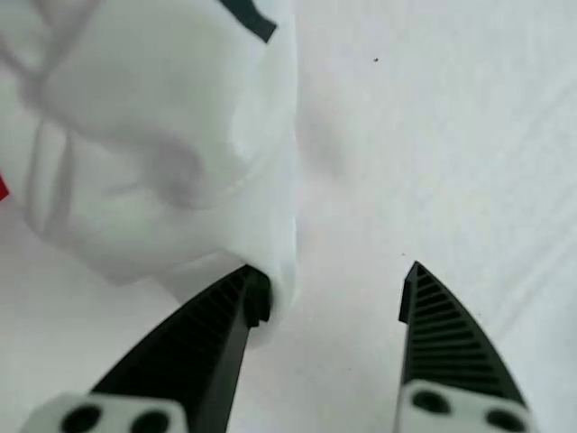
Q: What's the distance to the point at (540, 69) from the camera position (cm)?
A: Approx. 13.6 cm.
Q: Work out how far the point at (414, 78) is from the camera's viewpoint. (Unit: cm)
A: Approx. 13.7 cm.
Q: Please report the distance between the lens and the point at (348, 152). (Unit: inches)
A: Approx. 5.8 in.
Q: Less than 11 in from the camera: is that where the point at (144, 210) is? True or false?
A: True.
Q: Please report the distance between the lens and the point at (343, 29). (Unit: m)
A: Approx. 0.133 m.
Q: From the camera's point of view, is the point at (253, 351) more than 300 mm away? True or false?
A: False.
